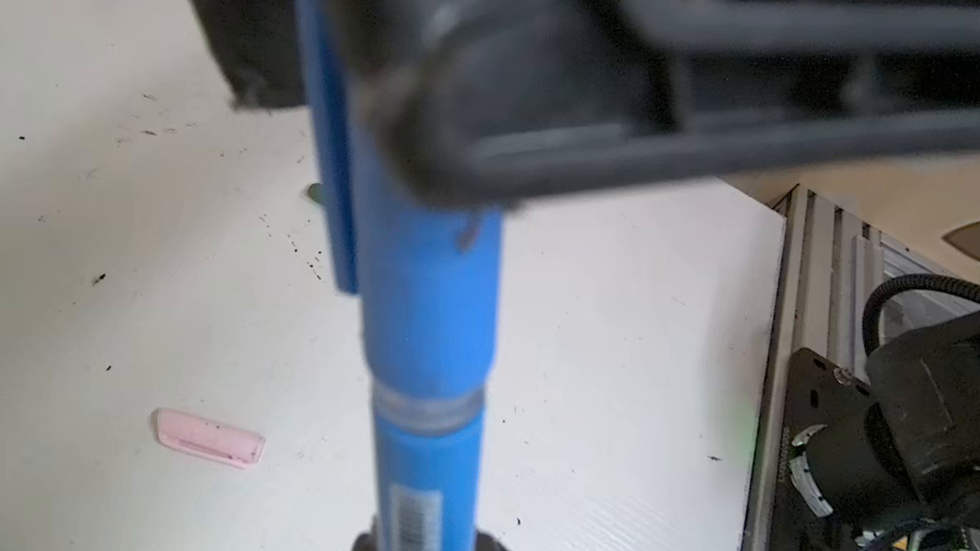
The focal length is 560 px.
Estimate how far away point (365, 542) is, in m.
0.089
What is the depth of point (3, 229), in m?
0.354
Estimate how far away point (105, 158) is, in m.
0.402
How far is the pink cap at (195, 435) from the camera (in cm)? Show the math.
Actual span ~ 6.1 cm
Edges: (151, 423), (262, 454)
Apparent span = sqrt((262 - 151)**2 + (454 - 423)**2) = 115 px
Depth = focal length * actual span / apparent span = 560 * 6.1 / 115 = 29.7 cm
